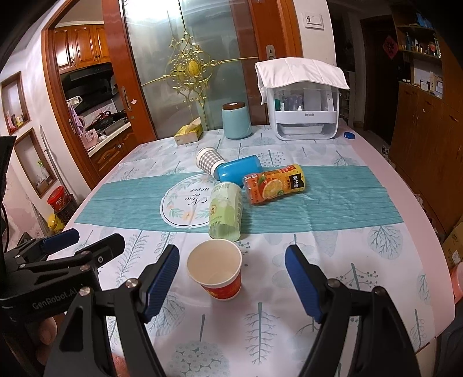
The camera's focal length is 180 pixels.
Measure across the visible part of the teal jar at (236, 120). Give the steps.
Actual size ≈ 10.6 cm
Endpoints: (222, 122), (250, 119)
Size in the image = √((250 − 222)² + (122 − 119)²) = 28 px
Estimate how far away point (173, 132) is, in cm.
87.0
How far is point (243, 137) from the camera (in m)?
0.660
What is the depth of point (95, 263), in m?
0.091
